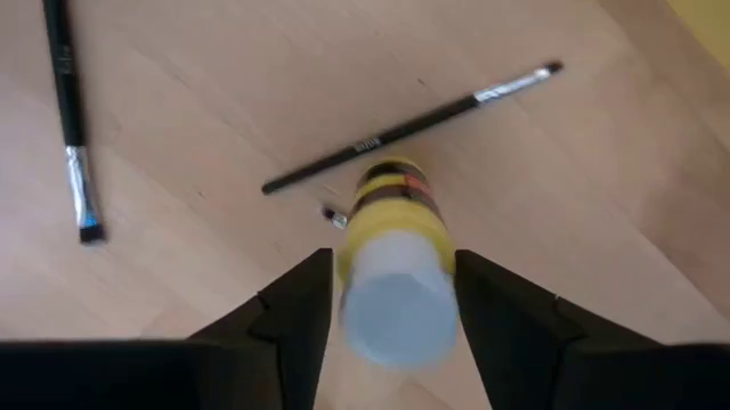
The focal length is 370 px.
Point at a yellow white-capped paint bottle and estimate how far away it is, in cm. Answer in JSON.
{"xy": [392, 256], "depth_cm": 8.4}
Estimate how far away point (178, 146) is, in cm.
17.3
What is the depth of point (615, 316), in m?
0.19
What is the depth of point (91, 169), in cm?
17.9
